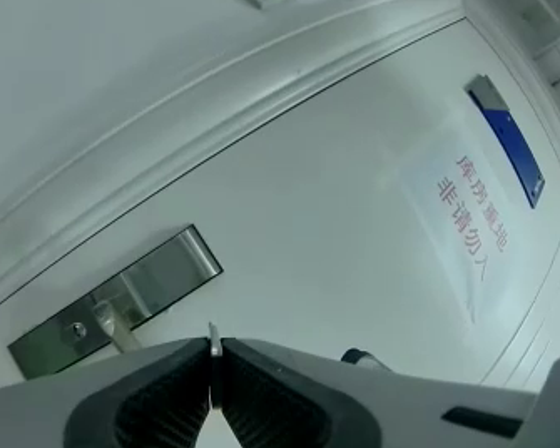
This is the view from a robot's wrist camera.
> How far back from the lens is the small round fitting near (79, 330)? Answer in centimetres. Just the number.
23.0
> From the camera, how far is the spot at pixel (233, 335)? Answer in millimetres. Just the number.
293
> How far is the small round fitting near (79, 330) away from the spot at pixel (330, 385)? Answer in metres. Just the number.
0.310
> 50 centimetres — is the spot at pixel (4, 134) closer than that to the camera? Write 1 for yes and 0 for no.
1
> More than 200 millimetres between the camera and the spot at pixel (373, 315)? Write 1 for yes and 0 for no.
1
